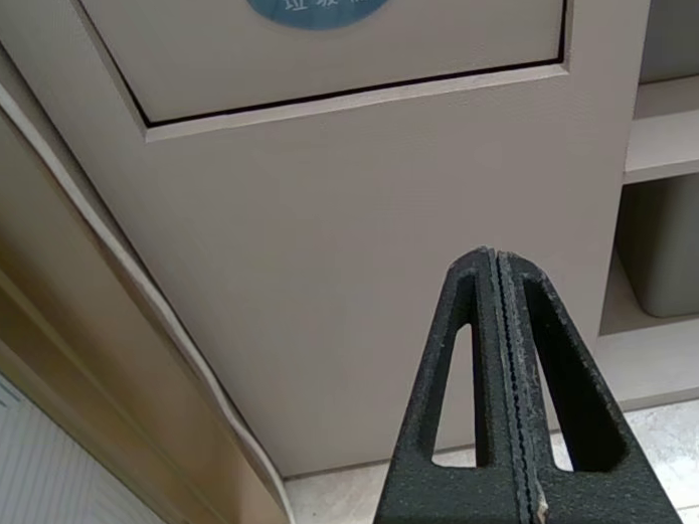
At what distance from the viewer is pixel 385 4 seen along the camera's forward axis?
436mm

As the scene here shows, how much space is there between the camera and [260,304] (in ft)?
2.086

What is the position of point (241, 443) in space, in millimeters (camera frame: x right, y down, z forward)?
(-124, 214, 782)

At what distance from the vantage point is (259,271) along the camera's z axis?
60.3 centimetres

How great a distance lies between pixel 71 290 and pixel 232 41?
239 mm

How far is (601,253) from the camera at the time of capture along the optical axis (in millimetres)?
591

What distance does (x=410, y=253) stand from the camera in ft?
1.935

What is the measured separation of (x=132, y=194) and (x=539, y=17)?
1.081 feet

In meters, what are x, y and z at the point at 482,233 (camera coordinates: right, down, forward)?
(0.118, -0.025, 0.572)

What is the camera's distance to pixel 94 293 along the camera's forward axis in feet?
1.818

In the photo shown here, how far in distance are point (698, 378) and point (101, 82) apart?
82.2 cm

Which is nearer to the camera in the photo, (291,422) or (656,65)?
(656,65)

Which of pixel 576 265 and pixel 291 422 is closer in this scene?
pixel 576 265

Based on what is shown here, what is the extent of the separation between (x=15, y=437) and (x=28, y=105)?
0.252 meters

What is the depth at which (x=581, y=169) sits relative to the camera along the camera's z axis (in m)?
0.523

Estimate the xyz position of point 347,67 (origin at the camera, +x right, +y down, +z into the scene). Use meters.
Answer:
(0.000, -0.136, 0.473)

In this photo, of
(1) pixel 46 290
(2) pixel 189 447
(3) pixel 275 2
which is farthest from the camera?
(2) pixel 189 447

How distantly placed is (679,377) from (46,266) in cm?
79.6

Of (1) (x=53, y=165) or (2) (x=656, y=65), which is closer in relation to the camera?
(1) (x=53, y=165)

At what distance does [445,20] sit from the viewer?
44.5 cm

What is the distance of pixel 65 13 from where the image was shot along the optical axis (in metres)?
0.427

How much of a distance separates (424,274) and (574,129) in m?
0.193

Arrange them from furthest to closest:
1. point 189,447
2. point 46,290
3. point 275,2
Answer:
1. point 189,447
2. point 46,290
3. point 275,2
